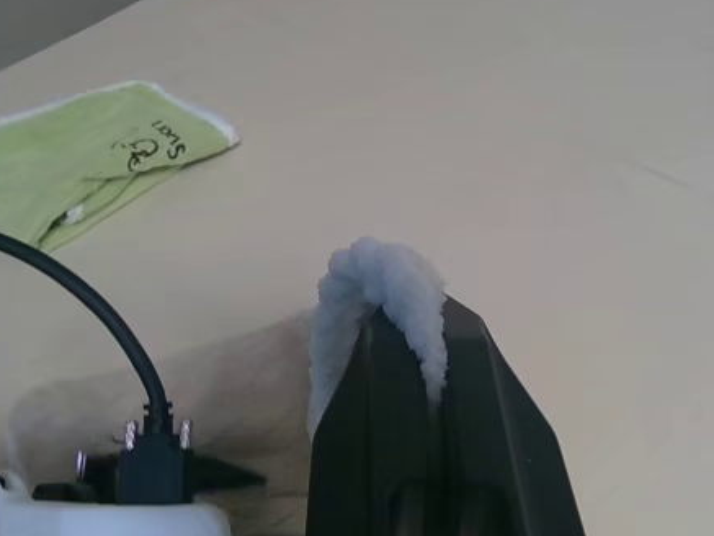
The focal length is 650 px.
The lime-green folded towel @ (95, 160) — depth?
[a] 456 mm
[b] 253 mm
a
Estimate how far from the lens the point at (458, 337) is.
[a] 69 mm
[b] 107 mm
b
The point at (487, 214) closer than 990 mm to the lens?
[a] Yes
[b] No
a
